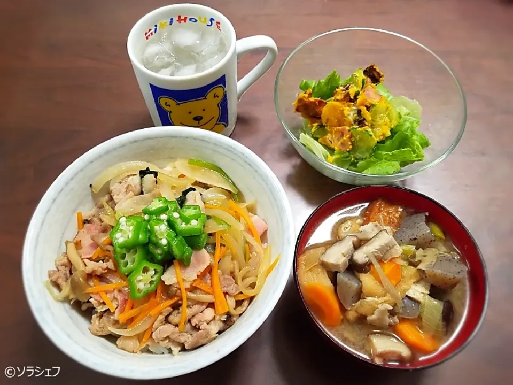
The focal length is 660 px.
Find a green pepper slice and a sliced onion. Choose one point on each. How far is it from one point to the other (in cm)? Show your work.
Green pepper slice: pixel (214, 169), depth: about 42.9 cm
Sliced onion: pixel (120, 171), depth: about 42.1 cm
Difference across the image: about 5.9 cm
Depth difference = 42.9 - 42.1 = 0.8 cm
Total distance = sqrt(difference across the image^2 + depth difference^2) = sqrt(5.9^2 + 0.8^2) = 6.0 cm
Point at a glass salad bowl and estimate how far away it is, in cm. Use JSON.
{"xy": [399, 81], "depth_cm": 53.8}
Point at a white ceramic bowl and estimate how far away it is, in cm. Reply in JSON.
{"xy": [79, 199], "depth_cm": 41.7}
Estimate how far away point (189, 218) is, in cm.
39.5
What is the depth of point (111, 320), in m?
0.39
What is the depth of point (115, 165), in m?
0.42
